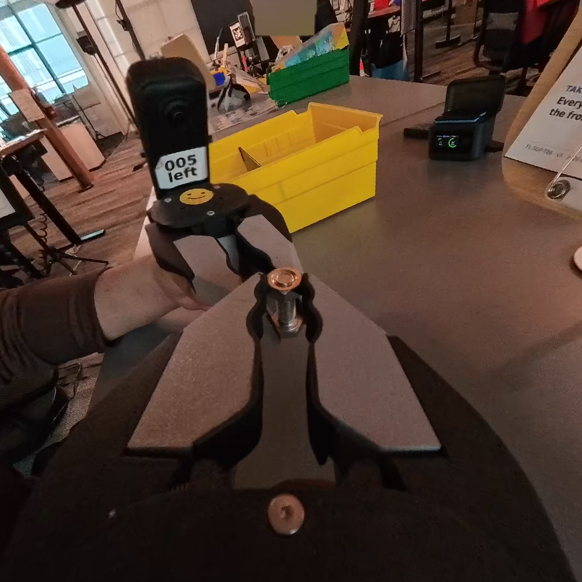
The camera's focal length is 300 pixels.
The distance from the camera to the spot at pixel (295, 451) is 0.206 m.
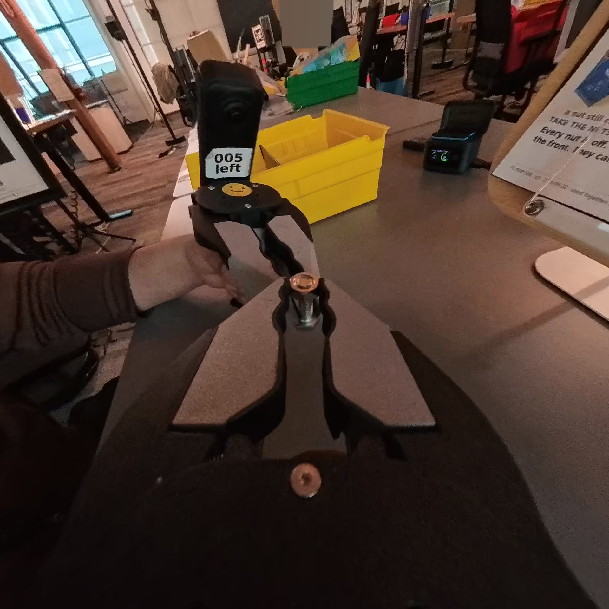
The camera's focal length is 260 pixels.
The distance from the camera to the spot at pixel (154, 161) is 4.042 m.
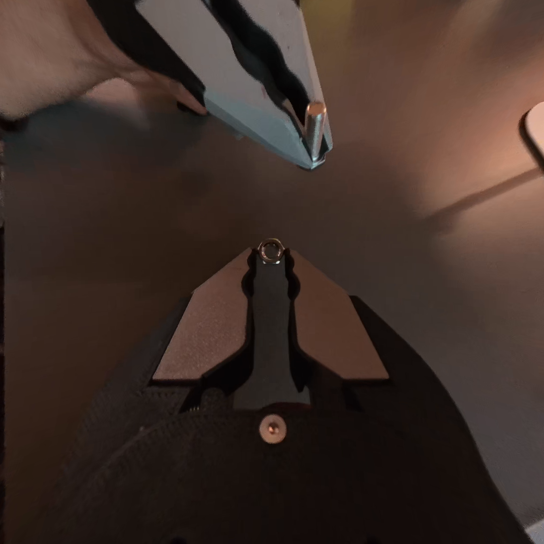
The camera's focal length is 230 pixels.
The distance from the camera to the spot at pixel (484, 193) is 0.191 m.
